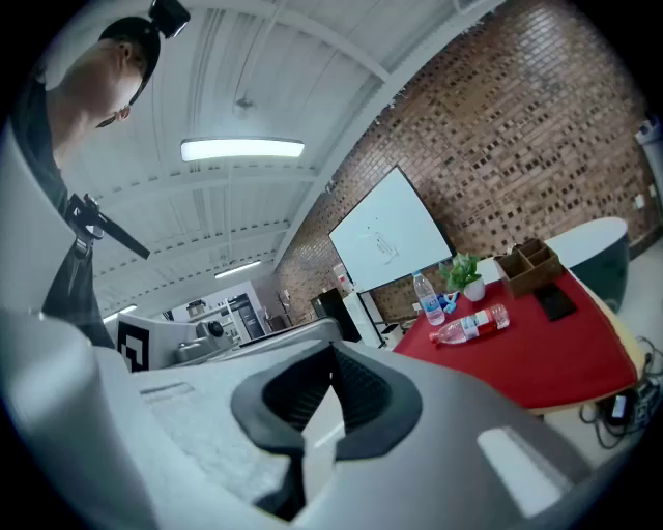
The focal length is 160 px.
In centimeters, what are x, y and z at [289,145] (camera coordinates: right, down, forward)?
(-46.1, -127.7, 139.4)

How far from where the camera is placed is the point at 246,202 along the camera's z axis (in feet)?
7.759

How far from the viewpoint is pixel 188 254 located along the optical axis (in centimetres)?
238.1

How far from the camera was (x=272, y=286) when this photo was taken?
5.094 metres

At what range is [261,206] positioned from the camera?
8.768 ft

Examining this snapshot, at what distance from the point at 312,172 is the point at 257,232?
1.730 metres

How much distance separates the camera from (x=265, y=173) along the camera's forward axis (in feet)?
6.439

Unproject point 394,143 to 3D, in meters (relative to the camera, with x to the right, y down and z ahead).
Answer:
(0.670, -1.340, 1.395)

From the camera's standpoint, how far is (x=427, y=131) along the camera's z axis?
1103mm

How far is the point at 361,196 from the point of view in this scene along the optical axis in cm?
197.7

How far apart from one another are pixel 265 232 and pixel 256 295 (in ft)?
8.129

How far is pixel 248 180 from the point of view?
1.829 meters

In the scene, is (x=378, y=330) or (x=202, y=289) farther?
(x=202, y=289)

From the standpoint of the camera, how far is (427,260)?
1295 millimetres

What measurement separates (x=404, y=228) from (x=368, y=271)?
708 mm

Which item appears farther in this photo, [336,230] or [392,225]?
[336,230]

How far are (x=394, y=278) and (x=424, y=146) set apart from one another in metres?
1.410

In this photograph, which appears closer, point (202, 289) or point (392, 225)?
point (392, 225)

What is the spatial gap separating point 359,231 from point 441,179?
101.6 cm

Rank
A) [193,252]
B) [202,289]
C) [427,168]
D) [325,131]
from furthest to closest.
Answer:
[202,289]
[193,252]
[325,131]
[427,168]

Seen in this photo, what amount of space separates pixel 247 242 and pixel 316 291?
206.0cm

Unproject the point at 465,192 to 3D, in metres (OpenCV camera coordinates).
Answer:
(1.185, -0.656, 1.074)

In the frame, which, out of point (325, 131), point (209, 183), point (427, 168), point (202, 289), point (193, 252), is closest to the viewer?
point (427, 168)
